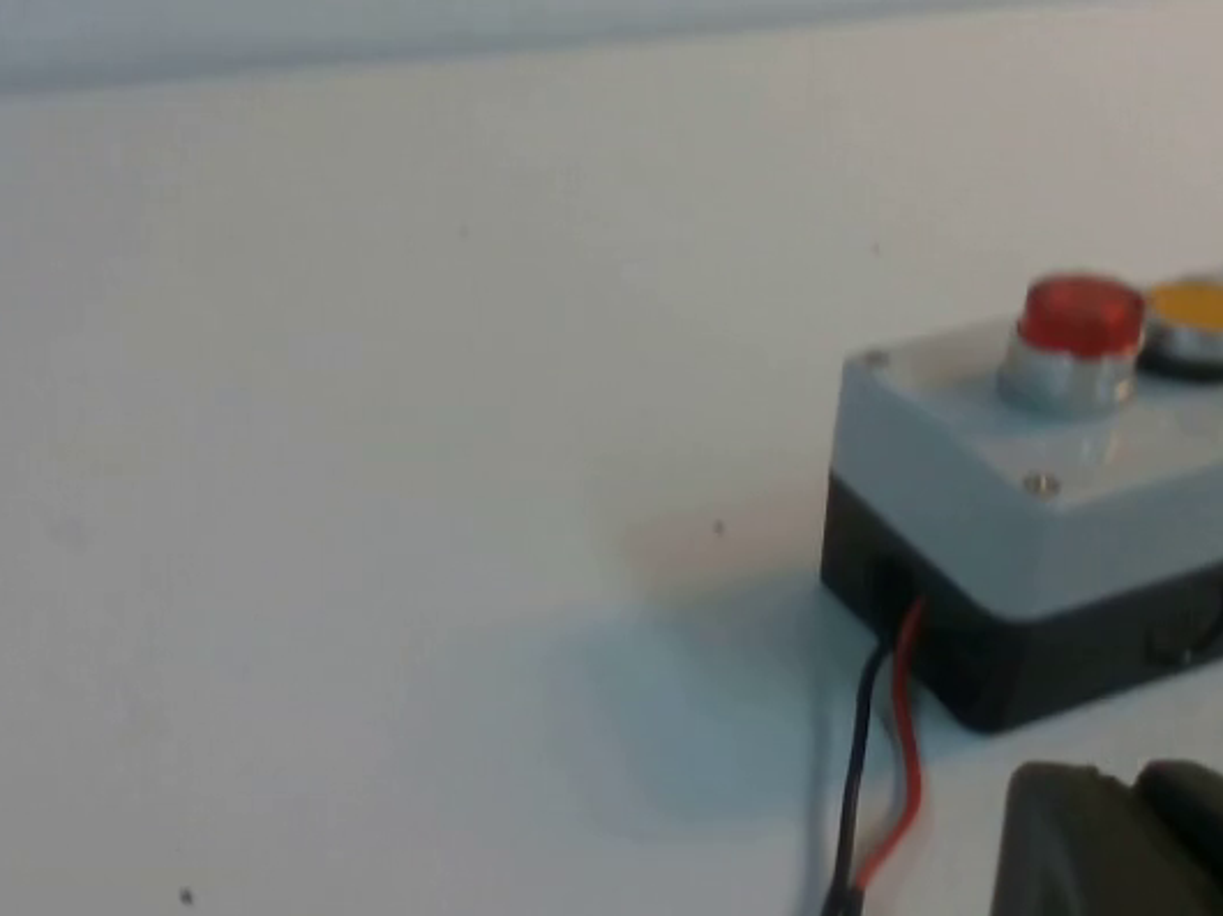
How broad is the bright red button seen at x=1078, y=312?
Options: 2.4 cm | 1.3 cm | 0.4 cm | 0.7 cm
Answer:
2.4 cm
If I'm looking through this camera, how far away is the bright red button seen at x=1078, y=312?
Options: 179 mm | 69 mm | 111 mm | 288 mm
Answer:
288 mm
